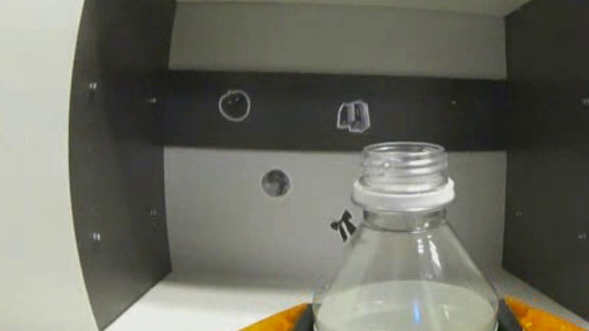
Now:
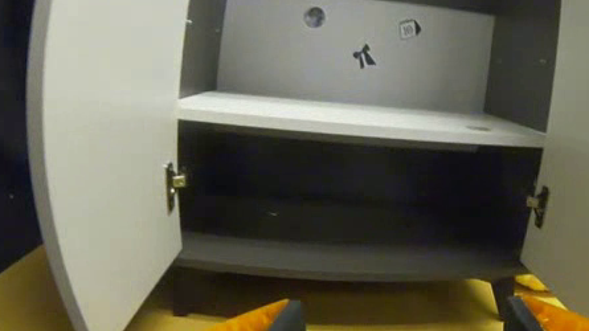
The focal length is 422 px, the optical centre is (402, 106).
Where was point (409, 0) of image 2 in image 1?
[394, 149]
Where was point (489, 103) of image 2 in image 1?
[509, 265]
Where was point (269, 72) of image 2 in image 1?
[232, 254]
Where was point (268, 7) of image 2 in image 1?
[215, 173]
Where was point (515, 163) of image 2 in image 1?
out of view
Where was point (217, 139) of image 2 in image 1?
out of view
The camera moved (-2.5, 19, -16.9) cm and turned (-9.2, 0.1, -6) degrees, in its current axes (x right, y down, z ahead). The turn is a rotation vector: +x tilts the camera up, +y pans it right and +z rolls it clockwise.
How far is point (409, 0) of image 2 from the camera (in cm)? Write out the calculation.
Same point in image 1: (394, 149)
Lens distortion: too large to triangulate
Depth by eye ≈ 75.1 cm
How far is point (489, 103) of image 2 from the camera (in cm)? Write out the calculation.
Same point in image 1: (509, 265)
Lens distortion: too large to triangulate
Depth by eye ≈ 77.9 cm
